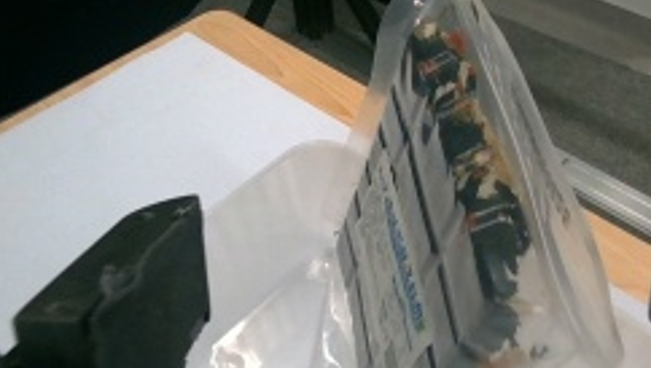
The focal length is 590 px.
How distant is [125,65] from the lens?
1.853 feet

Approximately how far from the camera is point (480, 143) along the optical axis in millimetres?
187

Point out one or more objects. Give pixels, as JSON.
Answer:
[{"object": "clear bag", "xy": [458, 237]}]

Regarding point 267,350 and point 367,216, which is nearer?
point 367,216

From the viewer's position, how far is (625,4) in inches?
60.61

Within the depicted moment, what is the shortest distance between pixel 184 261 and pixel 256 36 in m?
0.552

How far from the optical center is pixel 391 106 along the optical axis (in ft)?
0.838

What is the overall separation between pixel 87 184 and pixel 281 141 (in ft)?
0.497

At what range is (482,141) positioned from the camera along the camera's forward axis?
0.187 meters

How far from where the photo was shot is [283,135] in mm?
488

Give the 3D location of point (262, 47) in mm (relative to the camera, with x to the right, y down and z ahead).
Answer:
(-61, -137, 598)

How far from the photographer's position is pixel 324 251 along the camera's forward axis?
1.302ft

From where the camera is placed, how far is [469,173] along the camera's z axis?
185mm

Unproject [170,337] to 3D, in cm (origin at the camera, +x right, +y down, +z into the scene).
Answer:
(-2.1, 2.1, 8.3)

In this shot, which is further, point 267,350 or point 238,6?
point 238,6

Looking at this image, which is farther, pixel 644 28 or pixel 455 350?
pixel 644 28

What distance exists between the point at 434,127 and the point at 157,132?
34.3 centimetres

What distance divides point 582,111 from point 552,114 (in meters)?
0.077
